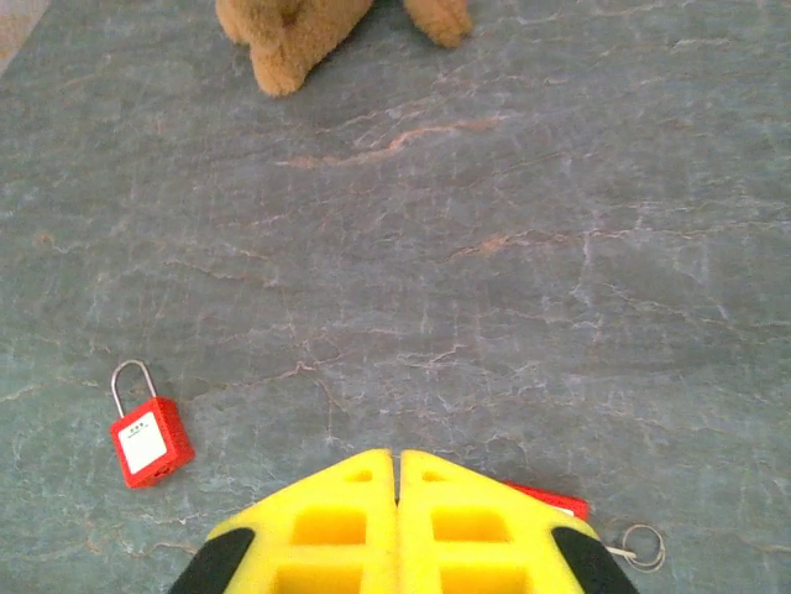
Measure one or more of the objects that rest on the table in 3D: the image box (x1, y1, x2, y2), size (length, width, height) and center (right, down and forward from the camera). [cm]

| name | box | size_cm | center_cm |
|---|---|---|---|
| red padlock | [110, 360, 194, 489] | [7.5, 4.3, 2.1] | [-16.4, 8.7, 32.5] |

